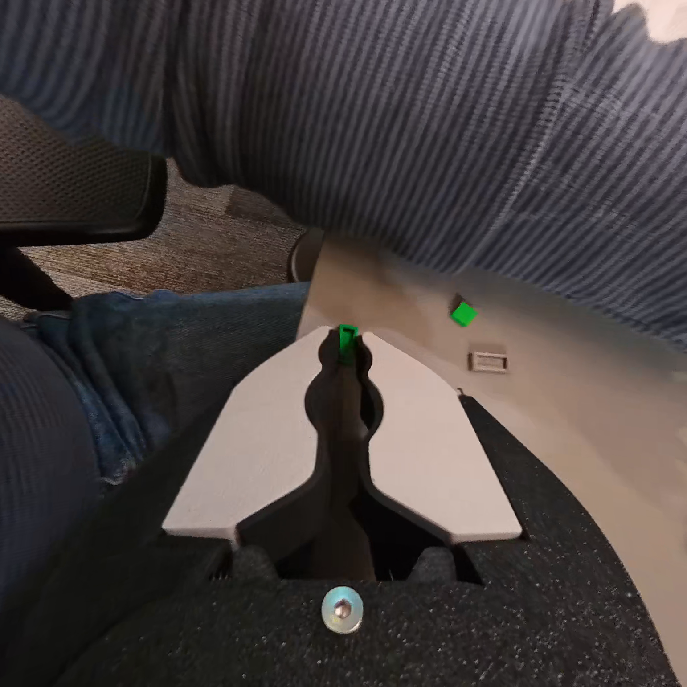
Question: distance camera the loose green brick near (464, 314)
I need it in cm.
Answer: 15.1 cm, roughly.

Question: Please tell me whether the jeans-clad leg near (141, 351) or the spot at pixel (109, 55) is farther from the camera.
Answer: Looks like the jeans-clad leg near (141, 351).

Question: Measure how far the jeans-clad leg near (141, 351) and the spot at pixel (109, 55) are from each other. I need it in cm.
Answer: 18.4 cm or so.

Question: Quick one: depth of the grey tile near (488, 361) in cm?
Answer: It's 14.8 cm away.

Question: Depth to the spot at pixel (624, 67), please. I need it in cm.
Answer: Close to 9.3 cm.

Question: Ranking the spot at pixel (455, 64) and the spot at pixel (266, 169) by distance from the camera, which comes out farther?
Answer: The spot at pixel (266, 169) is the more distant one.

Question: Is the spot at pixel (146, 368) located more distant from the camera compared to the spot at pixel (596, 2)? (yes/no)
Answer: Yes.

